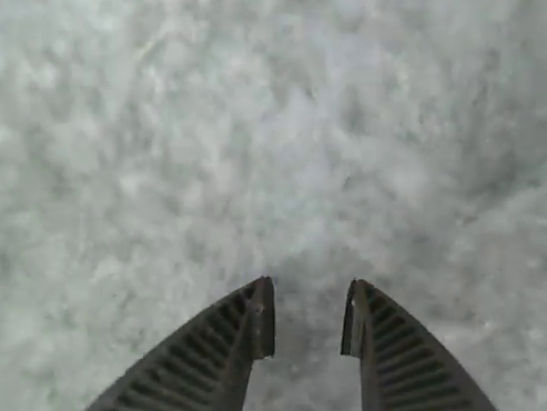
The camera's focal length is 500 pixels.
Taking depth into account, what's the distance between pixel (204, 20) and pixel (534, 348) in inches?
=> 4.6 inches
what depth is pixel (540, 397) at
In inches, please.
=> 5.2 inches
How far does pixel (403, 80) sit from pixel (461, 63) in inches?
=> 0.6 inches
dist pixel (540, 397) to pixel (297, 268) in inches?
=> 3.0 inches
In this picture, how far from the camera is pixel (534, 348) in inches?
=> 5.1 inches
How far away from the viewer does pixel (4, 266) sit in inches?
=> 4.5 inches
